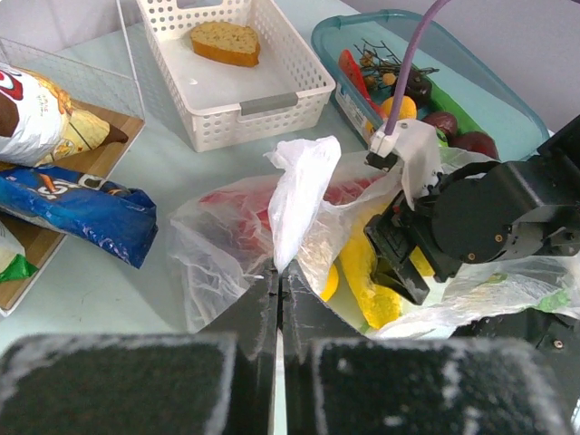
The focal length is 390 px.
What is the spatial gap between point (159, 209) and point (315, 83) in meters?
0.288

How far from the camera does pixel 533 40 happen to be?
0.680 meters

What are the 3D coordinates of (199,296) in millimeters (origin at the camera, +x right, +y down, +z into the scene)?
(-95, 83, 408)

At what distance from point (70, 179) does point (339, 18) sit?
475 mm

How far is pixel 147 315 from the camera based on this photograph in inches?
16.09

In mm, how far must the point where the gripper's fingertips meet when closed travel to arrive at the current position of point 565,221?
207

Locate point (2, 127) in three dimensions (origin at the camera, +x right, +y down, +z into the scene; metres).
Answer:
(-0.232, -0.073, 0.309)

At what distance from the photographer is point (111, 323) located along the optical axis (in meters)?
0.398

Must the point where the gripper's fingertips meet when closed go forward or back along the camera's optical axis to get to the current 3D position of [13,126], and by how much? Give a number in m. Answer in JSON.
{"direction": "forward", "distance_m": 0.176}

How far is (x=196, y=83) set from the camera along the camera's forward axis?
2.013 feet

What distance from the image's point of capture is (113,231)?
0.353 meters

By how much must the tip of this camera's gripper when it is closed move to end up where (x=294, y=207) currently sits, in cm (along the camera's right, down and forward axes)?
(0.4, -2.3, -2.4)

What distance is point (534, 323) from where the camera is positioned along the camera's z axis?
468 mm

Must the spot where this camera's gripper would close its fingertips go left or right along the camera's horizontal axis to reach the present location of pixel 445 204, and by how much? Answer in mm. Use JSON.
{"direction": "right", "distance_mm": 106}

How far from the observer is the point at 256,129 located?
541mm

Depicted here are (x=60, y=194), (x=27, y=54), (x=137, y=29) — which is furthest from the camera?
(x=137, y=29)

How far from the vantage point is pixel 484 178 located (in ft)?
0.797

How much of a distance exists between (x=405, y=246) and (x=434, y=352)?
274mm

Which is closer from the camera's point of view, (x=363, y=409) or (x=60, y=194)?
(x=363, y=409)

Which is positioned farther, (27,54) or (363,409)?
(27,54)

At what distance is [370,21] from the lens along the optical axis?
66.2cm

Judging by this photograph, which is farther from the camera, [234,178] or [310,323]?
[234,178]

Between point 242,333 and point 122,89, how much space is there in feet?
1.971

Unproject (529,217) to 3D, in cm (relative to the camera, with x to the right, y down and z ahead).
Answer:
(14.2, 0.0, 23.0)

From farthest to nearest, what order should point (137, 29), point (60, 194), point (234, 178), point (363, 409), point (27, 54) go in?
point (137, 29)
point (27, 54)
point (234, 178)
point (60, 194)
point (363, 409)

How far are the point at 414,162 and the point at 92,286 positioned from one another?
0.350m

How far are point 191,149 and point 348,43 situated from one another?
31.9cm
